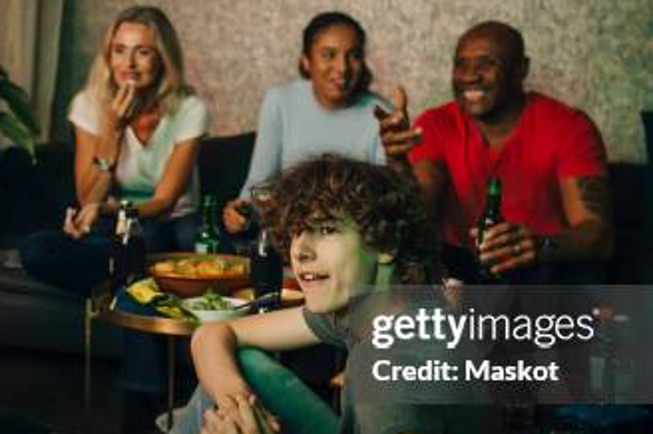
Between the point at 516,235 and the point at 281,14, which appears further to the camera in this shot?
the point at 281,14

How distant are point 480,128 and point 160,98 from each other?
3.20 ft

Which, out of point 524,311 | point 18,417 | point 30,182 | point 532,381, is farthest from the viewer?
point 30,182

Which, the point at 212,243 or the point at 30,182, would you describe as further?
the point at 30,182

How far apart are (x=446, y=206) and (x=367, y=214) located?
169 centimetres

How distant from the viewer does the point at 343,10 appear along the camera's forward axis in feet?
14.8

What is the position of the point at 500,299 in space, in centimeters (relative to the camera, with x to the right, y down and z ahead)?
(41, 19, 294)

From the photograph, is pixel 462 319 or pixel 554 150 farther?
pixel 554 150

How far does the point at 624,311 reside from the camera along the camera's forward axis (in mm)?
3264

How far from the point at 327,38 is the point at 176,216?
0.70 meters

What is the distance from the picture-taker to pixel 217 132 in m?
4.79

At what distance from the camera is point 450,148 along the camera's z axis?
3539mm

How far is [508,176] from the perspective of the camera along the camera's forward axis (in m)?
3.49

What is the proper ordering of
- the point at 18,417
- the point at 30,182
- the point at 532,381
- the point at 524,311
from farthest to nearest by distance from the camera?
the point at 30,182 → the point at 524,311 → the point at 532,381 → the point at 18,417

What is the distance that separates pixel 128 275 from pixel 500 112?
118 centimetres

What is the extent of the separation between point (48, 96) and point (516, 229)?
232 centimetres

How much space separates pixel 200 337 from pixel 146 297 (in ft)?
3.08

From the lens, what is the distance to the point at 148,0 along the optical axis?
481 centimetres

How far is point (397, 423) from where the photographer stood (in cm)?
157

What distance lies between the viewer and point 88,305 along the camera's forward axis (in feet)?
11.1

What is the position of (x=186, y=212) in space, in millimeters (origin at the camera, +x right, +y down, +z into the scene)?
(-429, -15, 3748)

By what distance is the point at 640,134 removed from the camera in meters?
4.29

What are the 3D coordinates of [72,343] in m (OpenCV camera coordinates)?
(-0.76, 0.38, 3.64)
